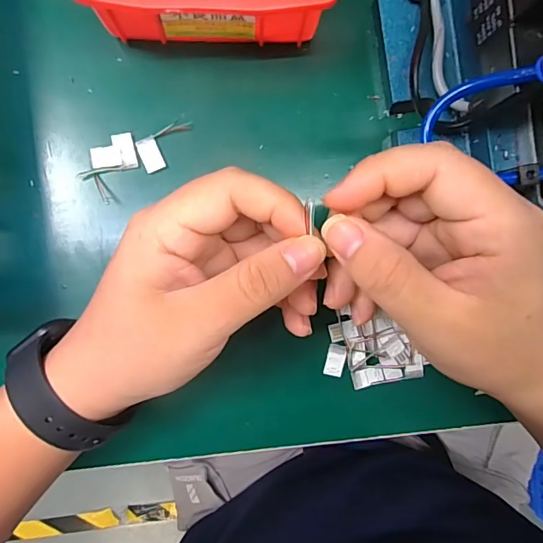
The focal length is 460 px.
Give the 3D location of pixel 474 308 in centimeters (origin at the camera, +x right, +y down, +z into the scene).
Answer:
(7.8, 1.4, 17.3)

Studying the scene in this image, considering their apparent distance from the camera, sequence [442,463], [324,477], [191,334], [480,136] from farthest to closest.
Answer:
[442,463] > [324,477] > [480,136] > [191,334]

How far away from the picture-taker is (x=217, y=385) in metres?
0.29

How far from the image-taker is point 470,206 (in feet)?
0.55

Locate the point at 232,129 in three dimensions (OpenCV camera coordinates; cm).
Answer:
(-2.4, -8.7, 28.8)

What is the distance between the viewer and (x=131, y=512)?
0.99 meters

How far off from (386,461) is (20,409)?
13.64 inches

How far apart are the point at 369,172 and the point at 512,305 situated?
74 mm

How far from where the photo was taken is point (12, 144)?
28.4 cm

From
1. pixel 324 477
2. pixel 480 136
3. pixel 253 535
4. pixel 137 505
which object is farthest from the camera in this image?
pixel 137 505

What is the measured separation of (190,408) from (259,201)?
0.15m

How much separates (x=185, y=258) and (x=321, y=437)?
16.8 centimetres

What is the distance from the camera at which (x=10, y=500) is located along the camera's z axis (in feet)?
0.78

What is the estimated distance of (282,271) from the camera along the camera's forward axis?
18.8 centimetres

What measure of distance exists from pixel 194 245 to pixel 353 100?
16.0cm

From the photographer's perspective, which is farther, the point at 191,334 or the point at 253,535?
the point at 253,535

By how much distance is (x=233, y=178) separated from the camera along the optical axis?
0.19 metres

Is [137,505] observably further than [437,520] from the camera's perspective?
Yes

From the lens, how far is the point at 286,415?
295mm

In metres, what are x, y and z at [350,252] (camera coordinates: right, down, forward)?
(0.032, -0.007, 0.182)

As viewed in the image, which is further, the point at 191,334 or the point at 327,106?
the point at 327,106

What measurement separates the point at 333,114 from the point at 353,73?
28 mm

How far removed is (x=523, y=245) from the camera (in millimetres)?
167
